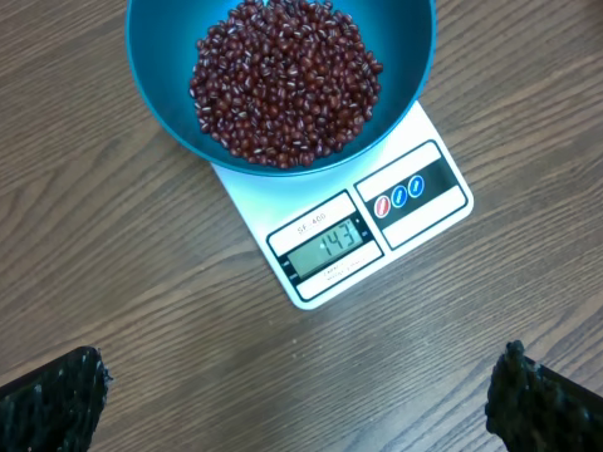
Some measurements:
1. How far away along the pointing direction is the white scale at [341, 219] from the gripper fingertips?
0.194m.
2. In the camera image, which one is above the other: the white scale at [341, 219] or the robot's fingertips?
The white scale at [341, 219].
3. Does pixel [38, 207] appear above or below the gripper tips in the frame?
Above.
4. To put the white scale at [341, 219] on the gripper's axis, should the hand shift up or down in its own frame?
Down.
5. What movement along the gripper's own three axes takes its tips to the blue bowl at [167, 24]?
Left 0.083m / up 0.074m / forward 0.205m.
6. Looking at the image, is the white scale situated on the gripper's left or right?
Right.
